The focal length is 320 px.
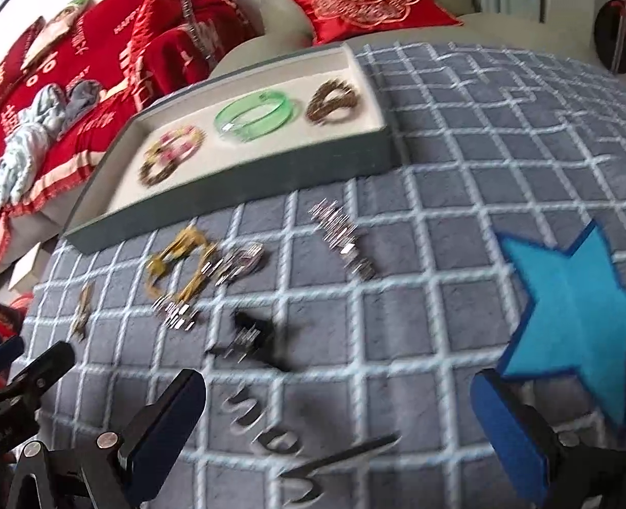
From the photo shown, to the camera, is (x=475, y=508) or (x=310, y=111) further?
(x=310, y=111)

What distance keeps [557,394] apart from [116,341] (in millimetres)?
258

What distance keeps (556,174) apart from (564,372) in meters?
0.142

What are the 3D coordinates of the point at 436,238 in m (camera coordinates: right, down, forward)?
(0.067, -0.010, 0.163)

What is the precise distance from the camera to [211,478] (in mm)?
117

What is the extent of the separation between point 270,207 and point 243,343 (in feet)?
0.320

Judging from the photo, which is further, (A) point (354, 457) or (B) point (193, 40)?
(B) point (193, 40)

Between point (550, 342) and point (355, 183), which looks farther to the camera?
point (355, 183)

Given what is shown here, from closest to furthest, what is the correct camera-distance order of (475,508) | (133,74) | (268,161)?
(475,508) < (268,161) < (133,74)

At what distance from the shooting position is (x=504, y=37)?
532 millimetres

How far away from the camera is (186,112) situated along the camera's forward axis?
1.147 feet

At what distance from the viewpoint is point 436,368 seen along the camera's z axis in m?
0.124

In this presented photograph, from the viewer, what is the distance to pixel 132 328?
0.180 meters

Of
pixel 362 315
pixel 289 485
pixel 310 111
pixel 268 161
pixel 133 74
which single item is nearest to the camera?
pixel 289 485

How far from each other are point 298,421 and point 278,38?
0.925 meters

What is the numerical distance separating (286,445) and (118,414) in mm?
112

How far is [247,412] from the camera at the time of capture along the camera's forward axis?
5.26 inches

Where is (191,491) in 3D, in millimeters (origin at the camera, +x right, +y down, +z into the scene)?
(-63, 114, 114)

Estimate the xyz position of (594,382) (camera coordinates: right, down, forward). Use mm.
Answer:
(133, 58, 94)

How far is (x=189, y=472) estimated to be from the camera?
120mm

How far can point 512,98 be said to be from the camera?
0.755 ft

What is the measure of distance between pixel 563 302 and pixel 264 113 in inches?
11.47

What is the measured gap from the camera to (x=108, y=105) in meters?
0.925
